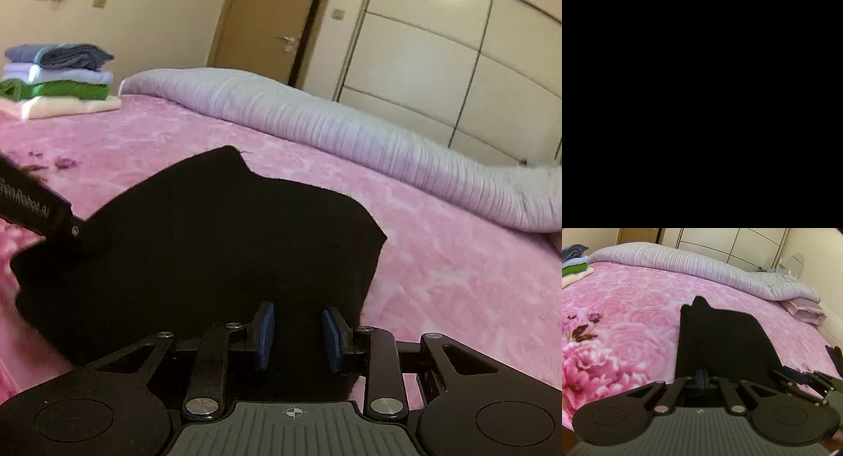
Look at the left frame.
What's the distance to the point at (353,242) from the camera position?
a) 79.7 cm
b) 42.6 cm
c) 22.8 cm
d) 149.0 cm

c) 22.8 cm

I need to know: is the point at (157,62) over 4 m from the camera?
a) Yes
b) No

b) No

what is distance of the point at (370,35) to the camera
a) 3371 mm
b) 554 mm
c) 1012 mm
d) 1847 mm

d) 1847 mm

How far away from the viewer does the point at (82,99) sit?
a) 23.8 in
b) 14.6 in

a) 23.8 in

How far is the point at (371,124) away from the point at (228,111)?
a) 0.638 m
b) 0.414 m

b) 0.414 m

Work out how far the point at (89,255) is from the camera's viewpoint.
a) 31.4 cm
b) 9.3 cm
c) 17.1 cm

c) 17.1 cm

